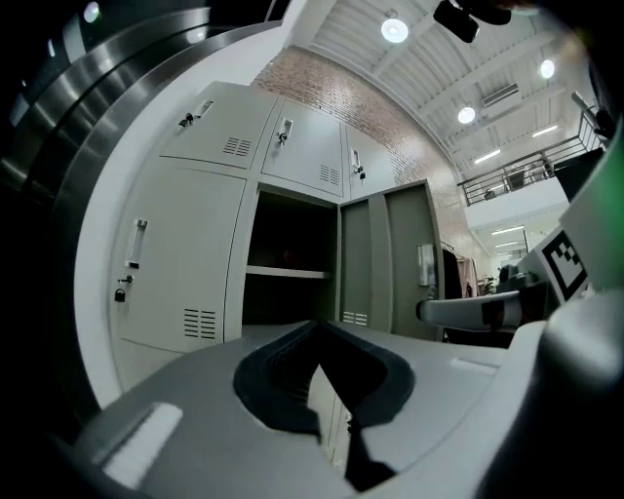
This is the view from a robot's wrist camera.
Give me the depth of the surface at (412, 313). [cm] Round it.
26 centimeters.
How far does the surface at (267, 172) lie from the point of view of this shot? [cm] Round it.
36 centimeters.
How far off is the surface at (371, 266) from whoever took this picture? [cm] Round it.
34 centimeters.
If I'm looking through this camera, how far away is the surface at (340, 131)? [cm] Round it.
53 centimeters.
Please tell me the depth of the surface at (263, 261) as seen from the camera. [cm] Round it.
62 centimeters.
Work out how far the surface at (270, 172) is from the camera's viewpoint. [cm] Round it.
36 centimeters.
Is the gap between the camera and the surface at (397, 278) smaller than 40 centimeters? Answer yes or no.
Yes.
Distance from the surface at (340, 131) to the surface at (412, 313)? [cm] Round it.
71 centimeters.
